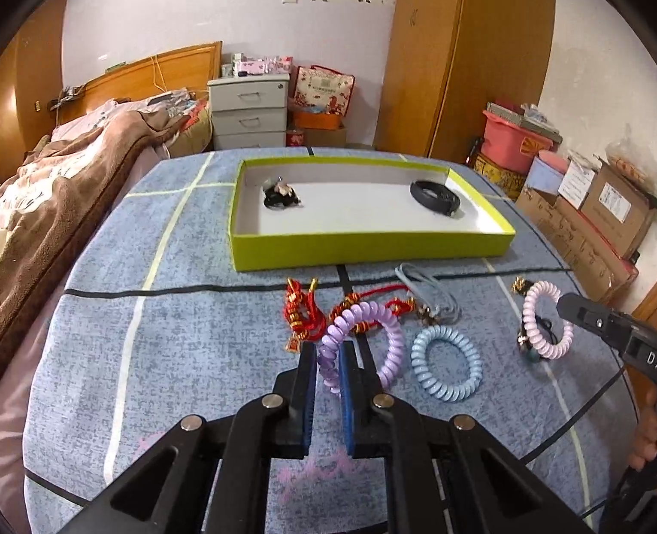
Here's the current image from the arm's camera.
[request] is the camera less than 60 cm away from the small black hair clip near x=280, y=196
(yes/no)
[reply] Yes
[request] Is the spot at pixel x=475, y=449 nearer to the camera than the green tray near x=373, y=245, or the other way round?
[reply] spot at pixel x=475, y=449
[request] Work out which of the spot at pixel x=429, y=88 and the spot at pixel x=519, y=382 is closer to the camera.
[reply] spot at pixel x=519, y=382
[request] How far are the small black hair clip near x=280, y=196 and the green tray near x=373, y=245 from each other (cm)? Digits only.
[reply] 11.6
